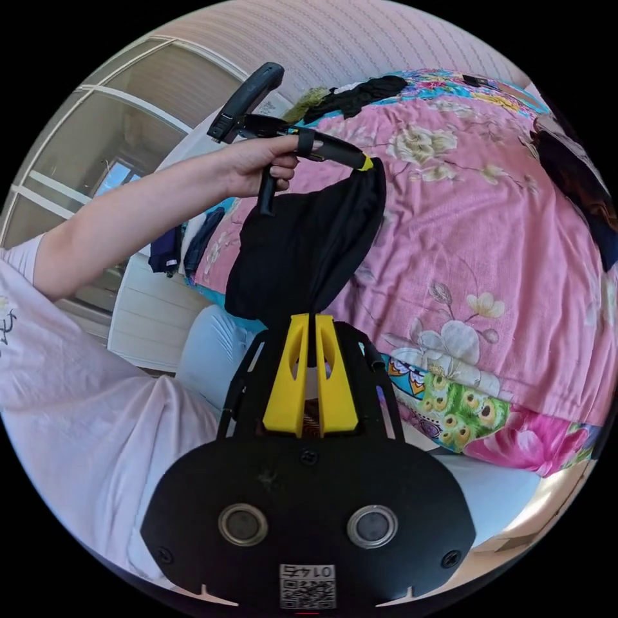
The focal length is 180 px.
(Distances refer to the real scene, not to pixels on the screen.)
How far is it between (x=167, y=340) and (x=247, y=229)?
146.7cm

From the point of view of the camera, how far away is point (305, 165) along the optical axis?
468mm

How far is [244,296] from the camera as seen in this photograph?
0.429 meters

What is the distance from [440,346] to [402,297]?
7.7cm

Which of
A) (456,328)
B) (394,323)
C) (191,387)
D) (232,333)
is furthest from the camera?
(232,333)

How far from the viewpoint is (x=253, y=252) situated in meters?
0.420

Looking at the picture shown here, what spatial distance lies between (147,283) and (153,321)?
0.320m

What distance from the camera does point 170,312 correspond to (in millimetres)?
1300

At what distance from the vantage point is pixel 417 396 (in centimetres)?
19.1

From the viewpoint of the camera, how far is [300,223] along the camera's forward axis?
342 millimetres

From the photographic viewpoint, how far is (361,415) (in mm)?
60

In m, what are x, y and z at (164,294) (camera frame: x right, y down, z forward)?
(-1.179, -0.173, 1.229)

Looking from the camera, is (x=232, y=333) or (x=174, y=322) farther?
(x=174, y=322)

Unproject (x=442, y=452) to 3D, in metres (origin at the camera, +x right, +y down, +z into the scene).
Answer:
(0.198, 0.199, 0.171)

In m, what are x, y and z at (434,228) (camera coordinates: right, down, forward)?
(0.182, -0.123, 0.203)

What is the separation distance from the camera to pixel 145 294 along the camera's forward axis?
110.3cm

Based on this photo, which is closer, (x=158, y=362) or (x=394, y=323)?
(x=394, y=323)

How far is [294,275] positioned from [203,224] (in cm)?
74.3

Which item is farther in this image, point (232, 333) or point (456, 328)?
point (232, 333)

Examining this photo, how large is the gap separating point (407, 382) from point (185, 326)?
5.708 ft

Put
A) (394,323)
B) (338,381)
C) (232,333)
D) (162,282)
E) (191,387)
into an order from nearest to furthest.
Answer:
(338,381)
(394,323)
(191,387)
(232,333)
(162,282)

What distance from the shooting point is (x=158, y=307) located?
1.213m
